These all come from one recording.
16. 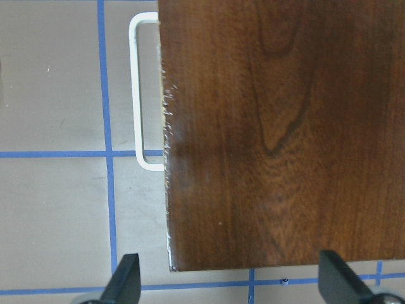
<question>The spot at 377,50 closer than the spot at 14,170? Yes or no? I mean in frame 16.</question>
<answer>Yes</answer>
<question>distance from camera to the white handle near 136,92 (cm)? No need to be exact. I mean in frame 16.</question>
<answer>46</answer>
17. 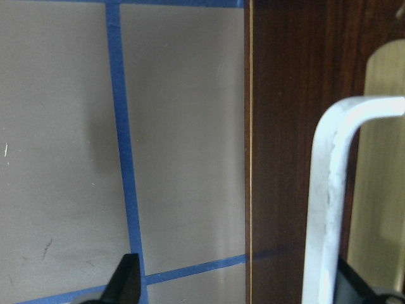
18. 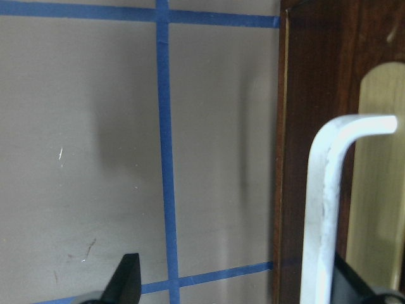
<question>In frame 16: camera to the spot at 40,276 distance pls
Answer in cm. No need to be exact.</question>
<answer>50</answer>
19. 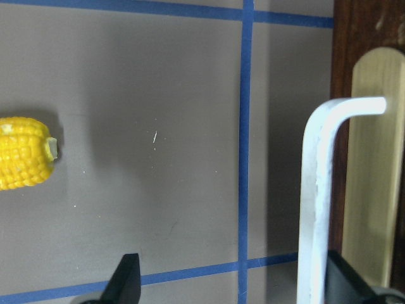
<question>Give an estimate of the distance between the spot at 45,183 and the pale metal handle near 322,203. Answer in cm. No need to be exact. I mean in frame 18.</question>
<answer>21</answer>
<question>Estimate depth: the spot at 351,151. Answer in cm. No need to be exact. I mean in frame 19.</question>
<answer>15</answer>
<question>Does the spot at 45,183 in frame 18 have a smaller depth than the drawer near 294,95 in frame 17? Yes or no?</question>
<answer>No</answer>
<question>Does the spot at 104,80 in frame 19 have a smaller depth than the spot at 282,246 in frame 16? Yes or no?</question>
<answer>Yes</answer>
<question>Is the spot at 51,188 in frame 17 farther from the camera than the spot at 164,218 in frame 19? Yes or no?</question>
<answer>No</answer>
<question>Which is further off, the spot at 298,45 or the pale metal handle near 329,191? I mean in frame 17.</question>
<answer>spot at 298,45</answer>
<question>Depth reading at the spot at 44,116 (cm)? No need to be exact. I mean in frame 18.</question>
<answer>22</answer>
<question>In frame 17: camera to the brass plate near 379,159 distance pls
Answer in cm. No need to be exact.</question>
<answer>13</answer>
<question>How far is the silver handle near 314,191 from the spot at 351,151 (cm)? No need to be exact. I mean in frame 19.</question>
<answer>4</answer>
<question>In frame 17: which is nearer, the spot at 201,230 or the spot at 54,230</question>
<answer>spot at 54,230</answer>
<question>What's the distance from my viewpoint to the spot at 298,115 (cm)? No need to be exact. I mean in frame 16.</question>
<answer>27</answer>
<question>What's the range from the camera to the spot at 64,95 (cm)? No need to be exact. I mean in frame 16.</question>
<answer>46</answer>
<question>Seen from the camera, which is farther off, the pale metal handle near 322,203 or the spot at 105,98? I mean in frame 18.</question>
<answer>spot at 105,98</answer>
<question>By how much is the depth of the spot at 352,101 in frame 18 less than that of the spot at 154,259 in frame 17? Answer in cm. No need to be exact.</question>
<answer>8</answer>
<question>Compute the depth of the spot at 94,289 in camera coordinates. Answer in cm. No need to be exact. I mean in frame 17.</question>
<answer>26</answer>
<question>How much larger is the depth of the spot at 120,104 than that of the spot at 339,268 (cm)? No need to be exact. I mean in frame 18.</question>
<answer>11</answer>
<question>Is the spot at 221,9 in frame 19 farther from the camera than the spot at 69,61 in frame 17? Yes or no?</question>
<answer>Yes</answer>
